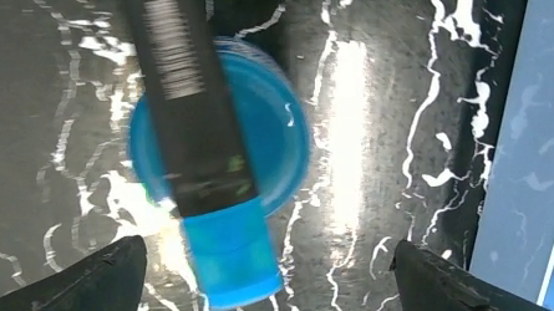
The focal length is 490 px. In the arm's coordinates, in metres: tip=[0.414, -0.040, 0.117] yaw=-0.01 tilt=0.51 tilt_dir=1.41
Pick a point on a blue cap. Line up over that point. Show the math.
Blue cap: pixel (234, 263)
Going straight down, the gripper lands at: (269, 234)
Error right in the picture ≈ -0.011 m
Error up in the picture ≈ -0.008 m
Picture right, in the arm's axes = (cos(yaw), sin(yaw)) = (cos(-0.01), sin(-0.01)) = (1.000, -0.010)
Picture up, in the arm's axes = (-sin(yaw), cos(yaw)) = (0.010, 1.000)
Move = error right × picture right + error up × picture up = -0.011 × (1.000, -0.010) + (-0.008) × (0.010, 1.000) = (-0.011, -0.008) m
Target = tip + move = (0.414, -0.040) + (-0.011, -0.008) = (0.403, -0.048) m
Length of the move = √((-0.011)² + (-0.008)²) = 0.014 m
Already lined up (within 0.02 m)? 0.014 < 0.02, so yes
